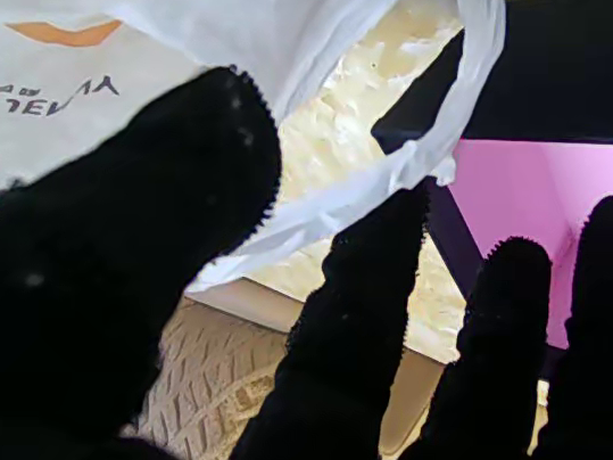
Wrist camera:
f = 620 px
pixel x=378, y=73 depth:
29.1 cm
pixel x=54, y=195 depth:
6.8 cm
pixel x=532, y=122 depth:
15.2 cm
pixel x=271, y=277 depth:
62.3 cm
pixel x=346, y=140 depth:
35.2 cm
